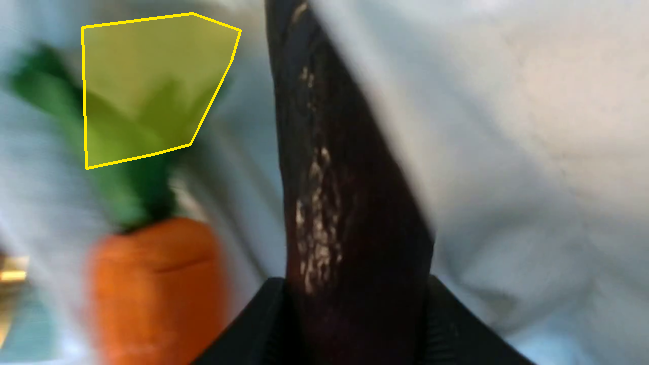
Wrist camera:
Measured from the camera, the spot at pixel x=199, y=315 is 14.8 centimeters away.
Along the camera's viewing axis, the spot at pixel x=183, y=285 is 14.6 centimeters out.
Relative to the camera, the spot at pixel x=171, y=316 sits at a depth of 14.3 centimeters.
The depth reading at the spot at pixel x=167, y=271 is 14.3 centimeters.
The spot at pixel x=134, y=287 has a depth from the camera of 14.1 centimeters.
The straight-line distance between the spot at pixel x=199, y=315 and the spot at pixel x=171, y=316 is 0.9 centimeters.
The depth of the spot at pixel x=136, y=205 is 14.5 centimeters.
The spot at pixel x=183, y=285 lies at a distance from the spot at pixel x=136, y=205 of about 2.9 centimeters.
